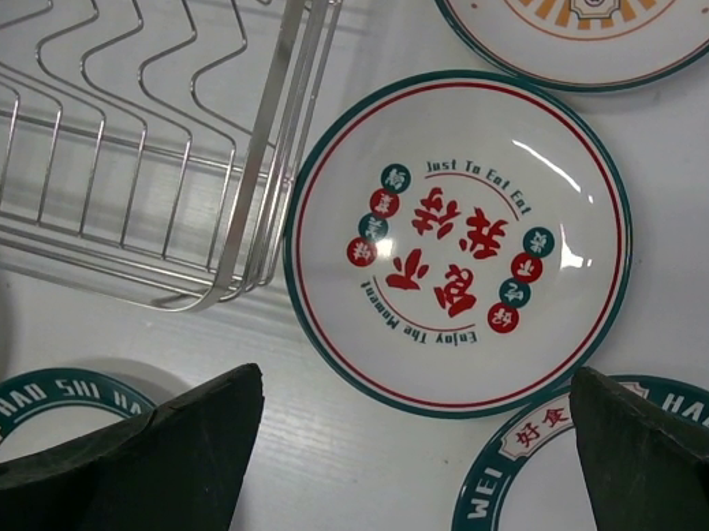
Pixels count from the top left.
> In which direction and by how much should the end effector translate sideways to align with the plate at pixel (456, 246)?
1.9 cm to the right
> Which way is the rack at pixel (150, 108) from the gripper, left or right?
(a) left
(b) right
a
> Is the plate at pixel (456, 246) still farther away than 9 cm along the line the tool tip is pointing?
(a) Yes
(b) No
a
